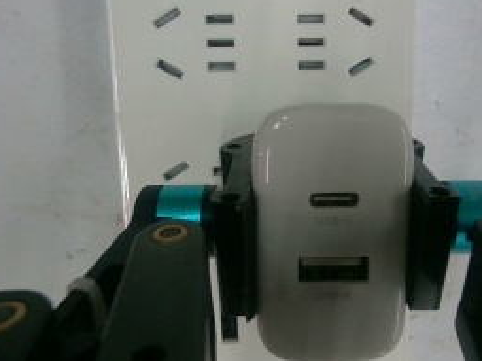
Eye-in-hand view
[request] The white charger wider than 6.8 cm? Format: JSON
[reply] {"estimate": false}
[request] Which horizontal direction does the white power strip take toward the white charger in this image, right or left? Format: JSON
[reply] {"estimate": "right"}
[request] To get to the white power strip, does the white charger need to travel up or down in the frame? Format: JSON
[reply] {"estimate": "up"}
